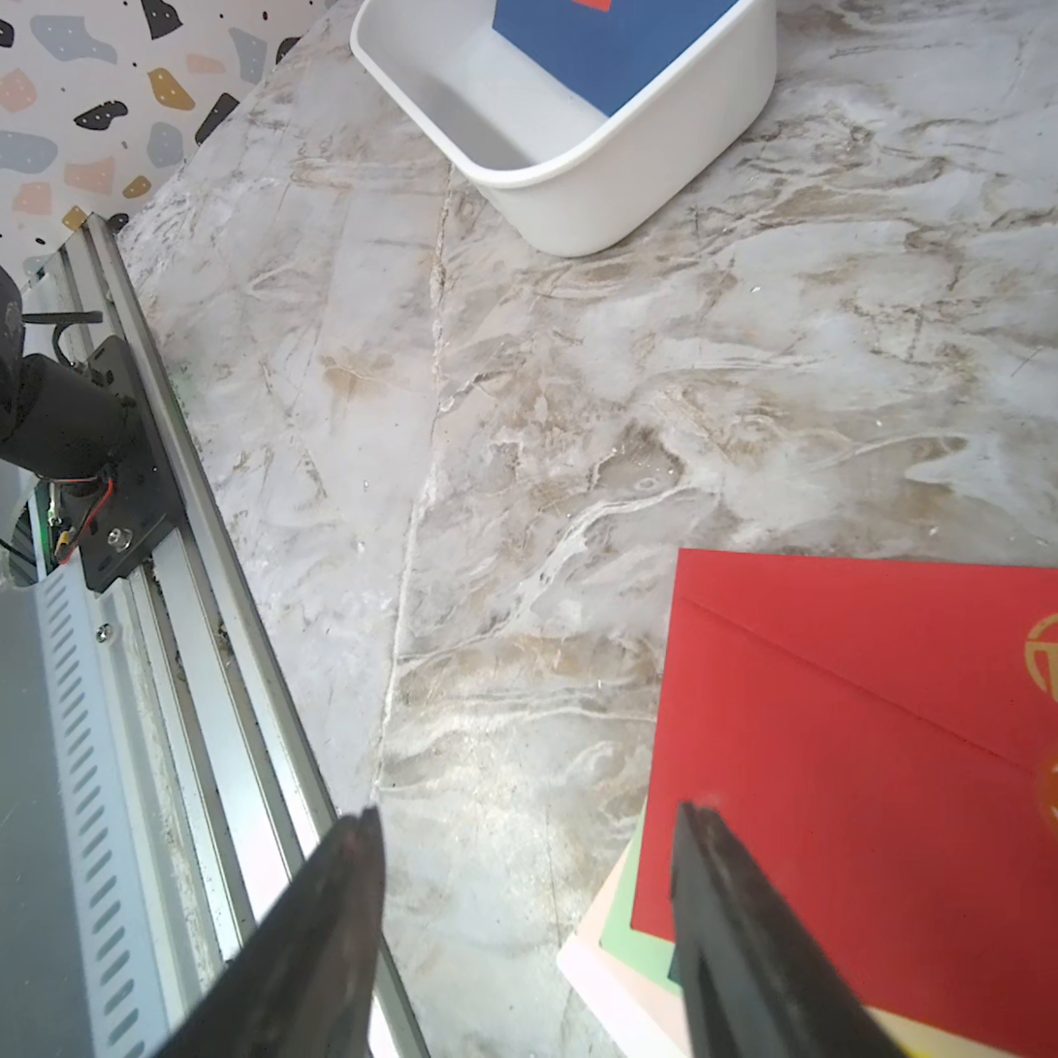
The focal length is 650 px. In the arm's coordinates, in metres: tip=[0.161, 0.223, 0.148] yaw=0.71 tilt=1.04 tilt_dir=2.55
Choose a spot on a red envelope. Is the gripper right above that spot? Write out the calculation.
Red envelope: at (1021, 800)
Spot straight below the gripper: (715, 860)
Gap right in the image ≈ 0.083 m
Gap up in the image ≈ 0.012 m
Image right, in the arm's axes = (cos(yaw), sin(yaw)) = (cos(0.71), sin(0.71)) = (0.758, 0.652)
Image up, in the arm's axes = (-sin(yaw), cos(yaw)) = (-0.652, 0.758)
Move = gap right · image right + gap up · image up = 0.083 · (0.758, 0.652) + 0.012 · (-0.652, 0.758) = (0.055, 0.063) m
New position = tip + move = (0.161, 0.223) + (0.055, 0.063) = (0.216, 0.286) m
Distance to move = √(0.055² + 0.063²) = 0.084 m
Lined up (within 0.02 m)? 0.084 ≥ 0.02, so no
